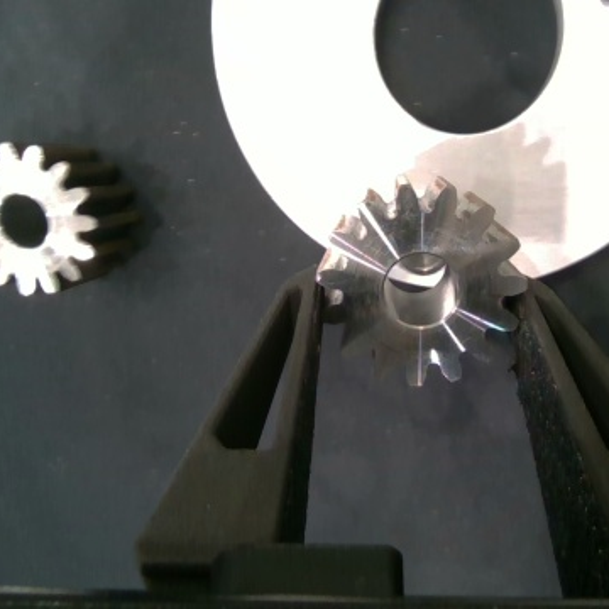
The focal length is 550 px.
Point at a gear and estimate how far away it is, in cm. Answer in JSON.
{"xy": [415, 273], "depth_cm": 11.3}
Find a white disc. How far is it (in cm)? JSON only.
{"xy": [574, 170], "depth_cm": 15.5}
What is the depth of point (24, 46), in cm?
16.4
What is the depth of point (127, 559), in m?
0.21
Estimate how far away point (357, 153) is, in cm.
15.8
